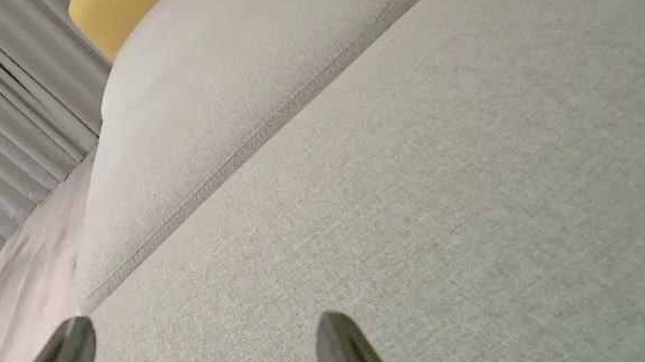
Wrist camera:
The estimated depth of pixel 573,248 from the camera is 19.8 cm.
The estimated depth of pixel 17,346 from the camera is 179.3 cm.
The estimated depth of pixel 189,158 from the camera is 64.7 cm.
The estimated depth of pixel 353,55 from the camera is 62.3 cm.
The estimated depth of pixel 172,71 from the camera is 100.2 cm.
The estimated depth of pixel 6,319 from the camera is 218.0 cm.
